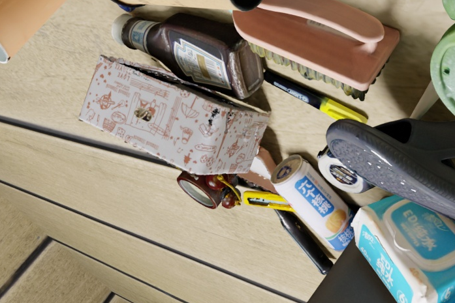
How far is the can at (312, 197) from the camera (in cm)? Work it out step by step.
Endpoints: (279, 163), (350, 240)
True span ≈ 13.3 cm
Span in the image = sqrt((350 - 279)^2 + (240 - 163)^2) = 105 px
Focal length ≈ 600 px
Distance from the camera = focal length * true span / span in the image = 600 * 13.3 / 105 = 76.0 cm
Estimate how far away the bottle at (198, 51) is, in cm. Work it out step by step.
Endpoints: (114, 20), (264, 71)
True span ≈ 17.3 cm
Span in the image = sqrt((264 - 114)^2 + (71 - 20)^2) = 158 px
Distance from the camera = focal length * true span / span in the image = 600 * 17.3 / 158 = 65.7 cm
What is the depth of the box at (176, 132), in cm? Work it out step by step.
Endpoints: (88, 87), (274, 163)
True span ≈ 24.8 cm
Span in the image = sqrt((274 - 88)^2 + (163 - 87)^2) = 201 px
Distance from the camera = focal length * true span / span in the image = 600 * 24.8 / 201 = 74.0 cm
